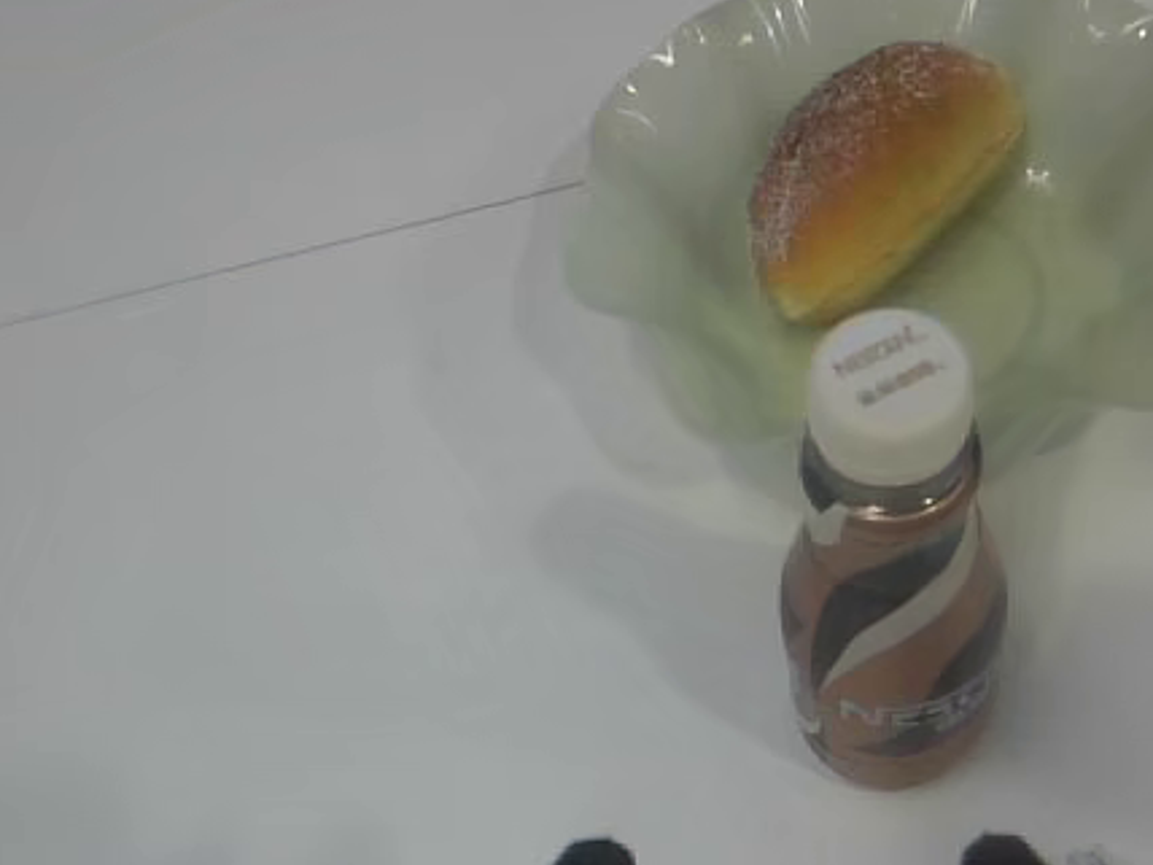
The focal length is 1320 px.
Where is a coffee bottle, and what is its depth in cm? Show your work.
Pixel: (890, 586)
Edges: (793, 548), (992, 548)
Size in the image = 992 - 793 = 199 px
Actual size: about 4.5 cm
Distance from the camera = focal length * actual size / size in the image = 1320 * 4.5 / 199 = 29.8 cm
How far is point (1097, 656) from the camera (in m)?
0.396
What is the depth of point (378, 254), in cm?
49.4
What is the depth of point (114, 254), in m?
0.505
